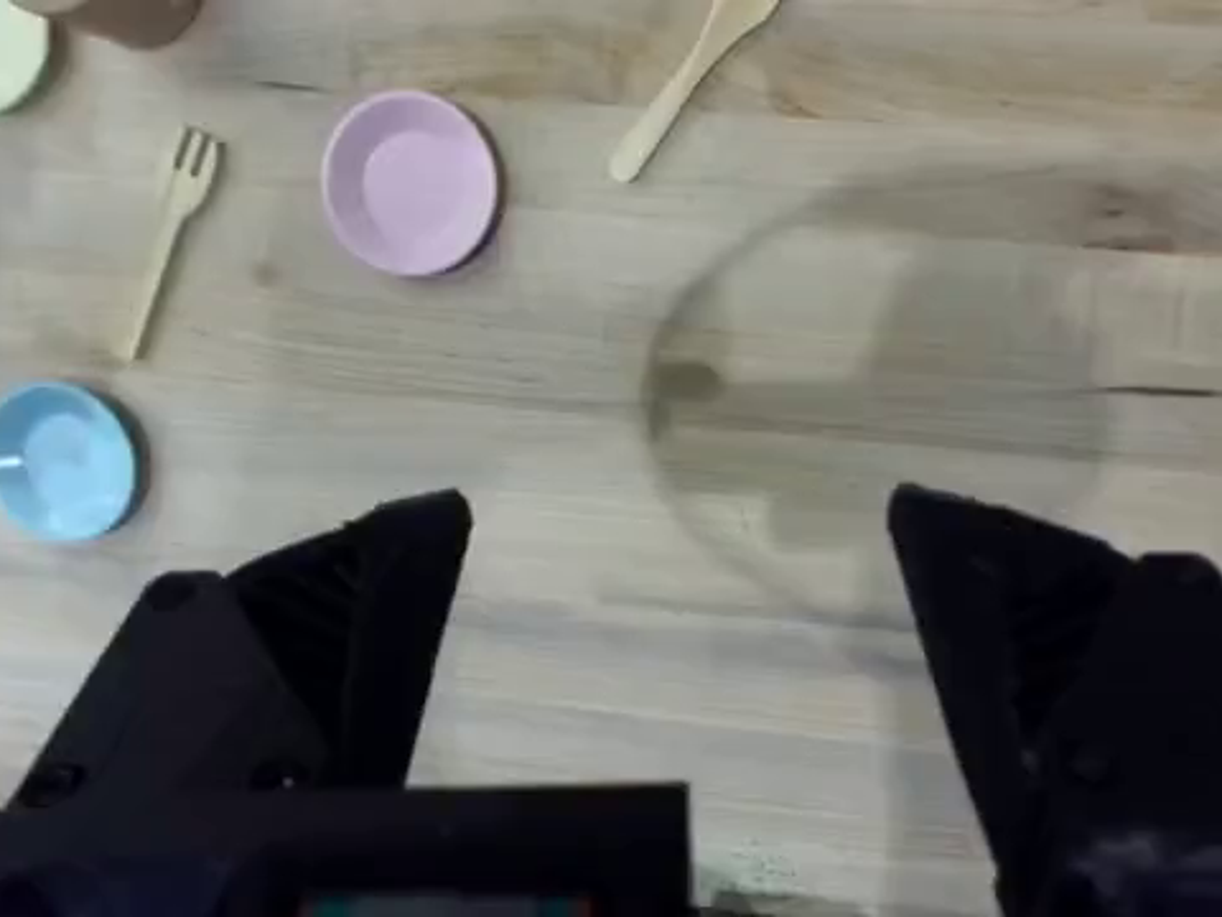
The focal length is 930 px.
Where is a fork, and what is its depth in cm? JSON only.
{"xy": [197, 151], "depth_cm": 42.6}
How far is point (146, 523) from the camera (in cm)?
46.1
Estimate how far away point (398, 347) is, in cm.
43.3
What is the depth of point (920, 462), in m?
0.417
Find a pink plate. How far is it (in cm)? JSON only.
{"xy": [408, 179], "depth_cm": 41.3}
